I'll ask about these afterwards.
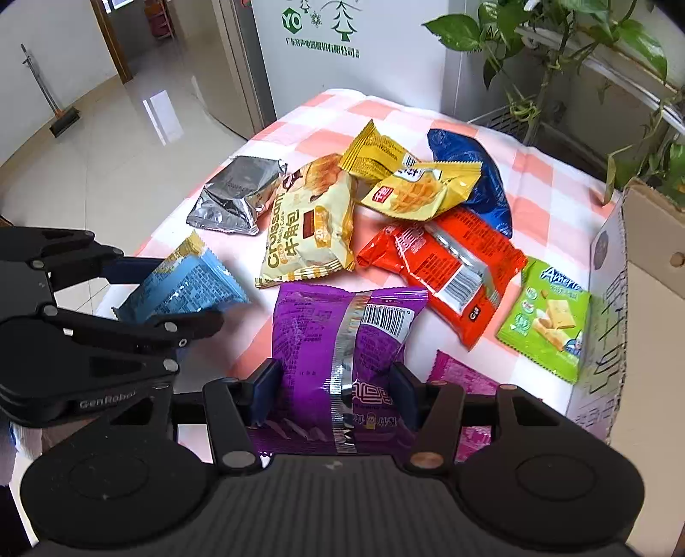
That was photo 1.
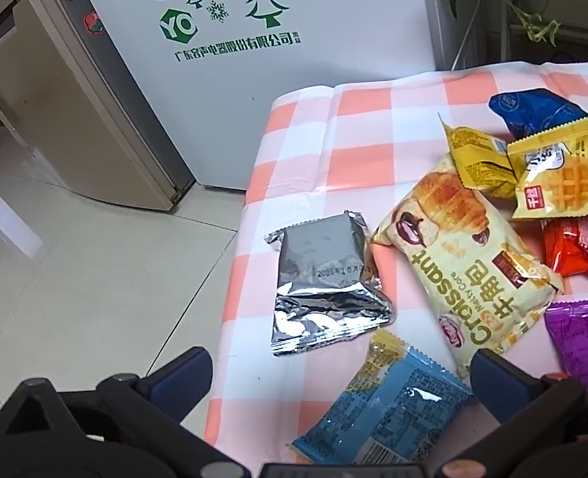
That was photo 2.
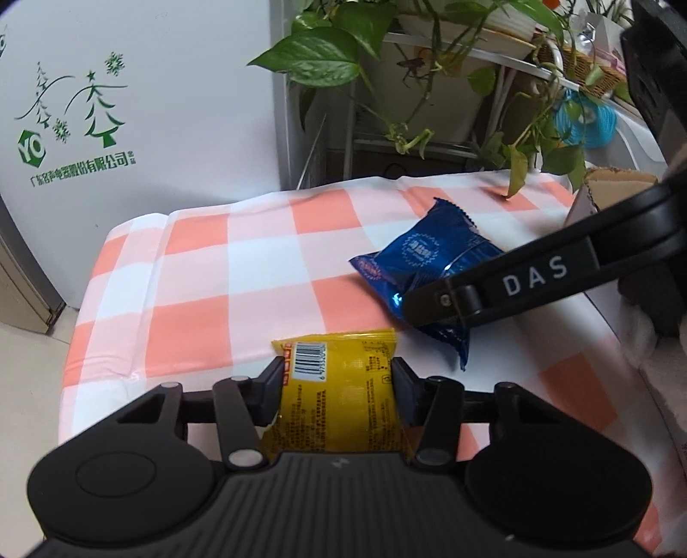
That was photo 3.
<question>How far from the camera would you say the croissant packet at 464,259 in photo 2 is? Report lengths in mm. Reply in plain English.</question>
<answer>The depth is 200 millimeters.</answer>
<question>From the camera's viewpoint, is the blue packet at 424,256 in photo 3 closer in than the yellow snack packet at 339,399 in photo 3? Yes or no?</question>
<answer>no</answer>
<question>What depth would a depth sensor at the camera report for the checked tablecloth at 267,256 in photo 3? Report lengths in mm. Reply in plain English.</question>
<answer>It's about 231 millimeters away.</answer>
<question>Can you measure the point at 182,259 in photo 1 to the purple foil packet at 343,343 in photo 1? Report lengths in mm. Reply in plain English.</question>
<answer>I get 124 millimeters.</answer>
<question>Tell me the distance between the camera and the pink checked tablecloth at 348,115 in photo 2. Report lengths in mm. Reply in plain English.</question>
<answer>It's 396 millimeters away.</answer>
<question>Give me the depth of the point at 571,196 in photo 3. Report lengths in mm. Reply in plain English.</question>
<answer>Roughly 340 millimeters from the viewpoint.</answer>
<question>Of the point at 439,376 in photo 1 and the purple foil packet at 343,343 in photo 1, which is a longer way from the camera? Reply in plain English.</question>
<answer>The point at 439,376 in photo 1, by depth.</answer>
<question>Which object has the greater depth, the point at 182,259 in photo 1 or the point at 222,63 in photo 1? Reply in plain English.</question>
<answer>The point at 222,63 in photo 1, I'd say.</answer>
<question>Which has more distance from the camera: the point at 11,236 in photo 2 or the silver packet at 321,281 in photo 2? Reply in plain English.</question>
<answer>That would be the point at 11,236 in photo 2.</answer>
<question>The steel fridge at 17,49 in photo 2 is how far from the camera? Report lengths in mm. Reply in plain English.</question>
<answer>Close to 607 millimeters.</answer>
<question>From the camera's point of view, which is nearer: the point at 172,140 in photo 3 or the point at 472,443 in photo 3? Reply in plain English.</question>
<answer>Pretty sure it's the point at 472,443 in photo 3.</answer>
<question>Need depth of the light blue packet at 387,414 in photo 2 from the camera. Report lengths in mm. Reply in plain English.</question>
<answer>About 187 millimeters from the camera.</answer>
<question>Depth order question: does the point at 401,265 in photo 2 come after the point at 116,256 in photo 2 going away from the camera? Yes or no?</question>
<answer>no</answer>
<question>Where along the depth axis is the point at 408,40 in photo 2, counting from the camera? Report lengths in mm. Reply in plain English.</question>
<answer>394 millimeters.</answer>
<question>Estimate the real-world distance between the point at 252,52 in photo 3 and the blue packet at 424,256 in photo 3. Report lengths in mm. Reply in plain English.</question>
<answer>Estimated: 207 millimeters.</answer>
